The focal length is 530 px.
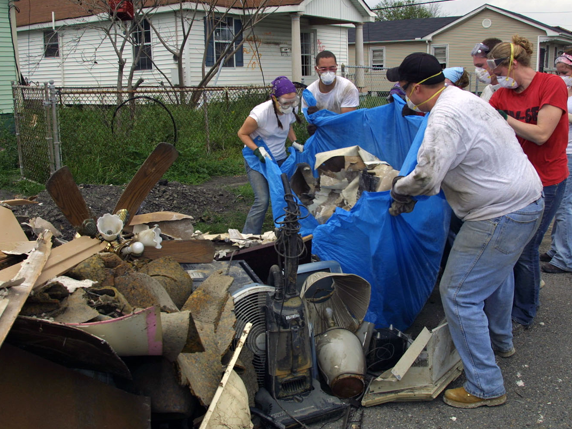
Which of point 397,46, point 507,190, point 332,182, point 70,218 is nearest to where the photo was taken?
point 507,190

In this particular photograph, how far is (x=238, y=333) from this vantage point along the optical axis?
284cm

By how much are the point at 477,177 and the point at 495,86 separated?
1625 mm

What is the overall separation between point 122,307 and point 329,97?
3.33 meters

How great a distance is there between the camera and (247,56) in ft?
54.7

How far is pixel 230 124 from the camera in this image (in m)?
10.1

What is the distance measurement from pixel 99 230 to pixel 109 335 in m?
1.33

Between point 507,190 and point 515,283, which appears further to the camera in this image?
point 515,283

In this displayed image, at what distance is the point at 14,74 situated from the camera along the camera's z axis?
1316 centimetres

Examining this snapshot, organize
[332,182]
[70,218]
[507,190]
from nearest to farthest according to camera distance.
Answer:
[507,190] → [70,218] → [332,182]

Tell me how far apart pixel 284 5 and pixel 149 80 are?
462cm

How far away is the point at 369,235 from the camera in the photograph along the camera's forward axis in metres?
3.23

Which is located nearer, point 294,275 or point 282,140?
point 294,275

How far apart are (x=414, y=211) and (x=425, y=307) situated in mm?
1022

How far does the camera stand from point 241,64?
54.4 feet

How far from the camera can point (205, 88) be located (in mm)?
9213

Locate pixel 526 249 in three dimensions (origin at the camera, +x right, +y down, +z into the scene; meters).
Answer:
(1.56, 0.23, 3.46)

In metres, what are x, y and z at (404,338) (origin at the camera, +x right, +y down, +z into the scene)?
(0.68, 0.71, 3.06)

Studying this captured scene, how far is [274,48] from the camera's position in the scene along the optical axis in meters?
17.4

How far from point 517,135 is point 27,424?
10.2ft

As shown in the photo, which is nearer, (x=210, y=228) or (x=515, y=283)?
(x=515, y=283)

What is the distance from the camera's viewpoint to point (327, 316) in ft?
10.2

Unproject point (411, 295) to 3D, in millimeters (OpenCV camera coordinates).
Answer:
(789, 514, 3374)
